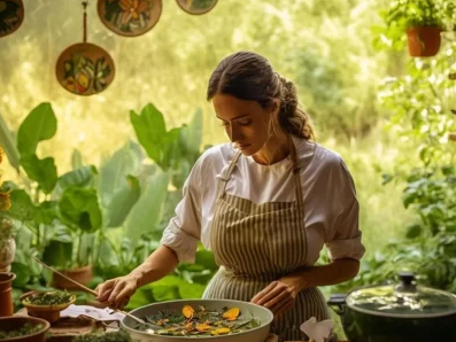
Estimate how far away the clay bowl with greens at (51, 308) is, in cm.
258.4
